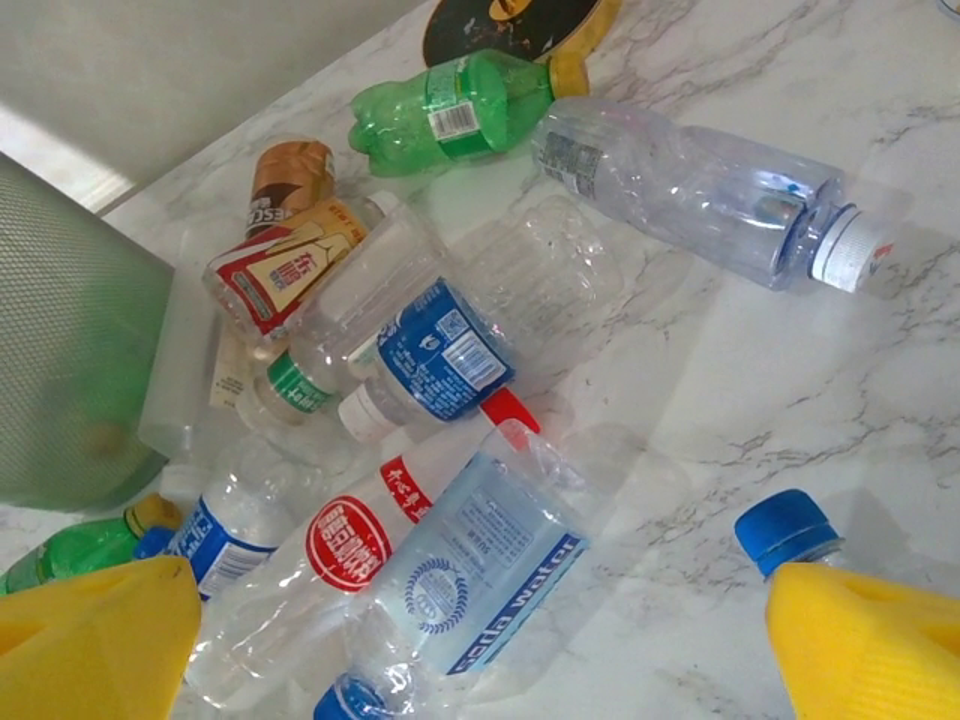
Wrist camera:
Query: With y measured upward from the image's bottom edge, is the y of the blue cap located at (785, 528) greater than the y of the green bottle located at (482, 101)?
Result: no
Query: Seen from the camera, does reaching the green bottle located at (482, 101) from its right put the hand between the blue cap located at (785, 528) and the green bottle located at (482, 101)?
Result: yes
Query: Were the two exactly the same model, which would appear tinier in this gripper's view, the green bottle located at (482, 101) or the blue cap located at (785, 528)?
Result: the green bottle
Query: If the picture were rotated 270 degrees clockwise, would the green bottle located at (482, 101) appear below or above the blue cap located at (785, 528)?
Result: below
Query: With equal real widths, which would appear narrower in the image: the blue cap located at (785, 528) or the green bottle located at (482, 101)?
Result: the green bottle
